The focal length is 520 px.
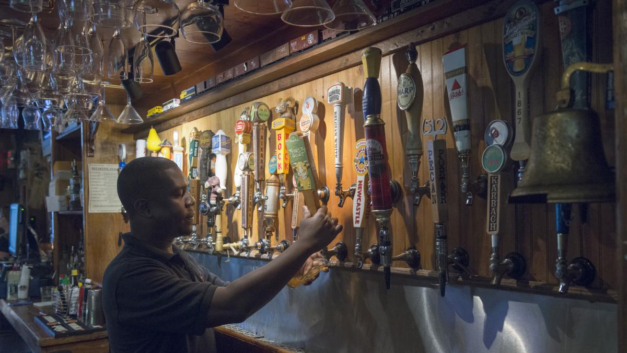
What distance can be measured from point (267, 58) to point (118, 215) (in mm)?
2498

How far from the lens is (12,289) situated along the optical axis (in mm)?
4516

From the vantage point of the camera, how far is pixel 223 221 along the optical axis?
121 inches

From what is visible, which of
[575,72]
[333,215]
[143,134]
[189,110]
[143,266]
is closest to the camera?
[575,72]

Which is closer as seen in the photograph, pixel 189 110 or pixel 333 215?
pixel 333 215

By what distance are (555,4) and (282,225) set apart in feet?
5.19

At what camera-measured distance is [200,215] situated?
3.32m

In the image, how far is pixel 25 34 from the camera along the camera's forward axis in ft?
6.12

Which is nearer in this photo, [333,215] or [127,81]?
[333,215]

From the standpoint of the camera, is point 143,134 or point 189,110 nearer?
point 189,110

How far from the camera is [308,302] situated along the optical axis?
2.36 metres

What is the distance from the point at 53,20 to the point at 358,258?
1.94 meters

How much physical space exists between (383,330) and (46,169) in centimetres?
586

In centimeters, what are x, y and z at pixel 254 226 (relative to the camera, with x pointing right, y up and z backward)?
(-32, -27, -281)

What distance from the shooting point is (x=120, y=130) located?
4.43m

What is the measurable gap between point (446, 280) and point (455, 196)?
0.28m

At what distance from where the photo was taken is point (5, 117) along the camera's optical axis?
2.88m

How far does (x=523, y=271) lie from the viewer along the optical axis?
59.2 inches

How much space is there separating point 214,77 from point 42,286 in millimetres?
2870

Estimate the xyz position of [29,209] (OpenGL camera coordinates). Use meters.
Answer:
(-3.53, -0.42, -6.43)

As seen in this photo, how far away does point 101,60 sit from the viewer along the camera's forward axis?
81.7 inches

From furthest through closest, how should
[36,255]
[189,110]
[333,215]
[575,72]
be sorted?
[36,255] → [189,110] → [333,215] → [575,72]

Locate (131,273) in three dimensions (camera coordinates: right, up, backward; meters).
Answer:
(-0.56, -0.30, -1.60)
